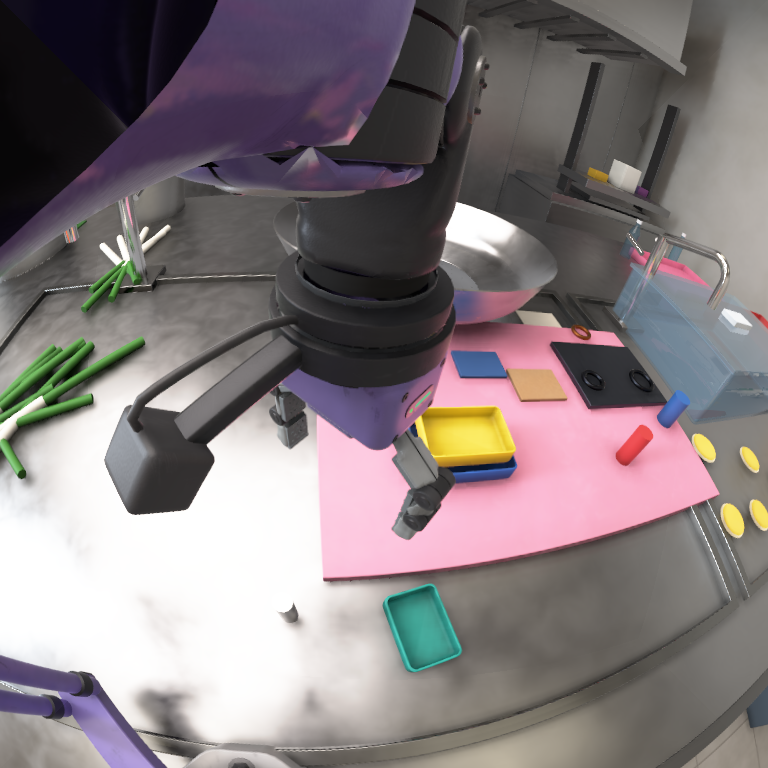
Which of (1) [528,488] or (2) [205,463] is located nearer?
(2) [205,463]

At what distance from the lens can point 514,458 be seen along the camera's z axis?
1.577ft

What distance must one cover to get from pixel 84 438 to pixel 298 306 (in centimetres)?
56.1

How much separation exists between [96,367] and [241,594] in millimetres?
471

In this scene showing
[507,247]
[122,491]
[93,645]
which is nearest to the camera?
[122,491]

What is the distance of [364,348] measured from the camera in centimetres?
11.5

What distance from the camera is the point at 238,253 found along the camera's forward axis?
2.915ft

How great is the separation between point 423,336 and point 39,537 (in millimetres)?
563

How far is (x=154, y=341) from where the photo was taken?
0.618 metres

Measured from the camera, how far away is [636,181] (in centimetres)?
166.4

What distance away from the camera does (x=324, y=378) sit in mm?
119

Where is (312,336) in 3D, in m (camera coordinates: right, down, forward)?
(-0.023, -0.015, 0.116)

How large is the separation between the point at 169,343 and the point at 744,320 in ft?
4.702

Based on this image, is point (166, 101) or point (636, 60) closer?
point (166, 101)

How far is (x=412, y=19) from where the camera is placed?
1.17 inches

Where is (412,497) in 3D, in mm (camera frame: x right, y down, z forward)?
(13, 54, 172)

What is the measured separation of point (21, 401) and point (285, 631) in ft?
1.919

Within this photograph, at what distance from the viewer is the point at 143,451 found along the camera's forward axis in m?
0.082

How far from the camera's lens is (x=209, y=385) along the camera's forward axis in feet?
1.845

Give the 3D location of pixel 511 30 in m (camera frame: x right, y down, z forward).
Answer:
(0.776, -2.151, 1.476)

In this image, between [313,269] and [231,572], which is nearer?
[313,269]

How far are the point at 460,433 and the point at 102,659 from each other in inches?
21.11

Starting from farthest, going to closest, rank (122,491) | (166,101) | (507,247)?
(507,247)
(122,491)
(166,101)
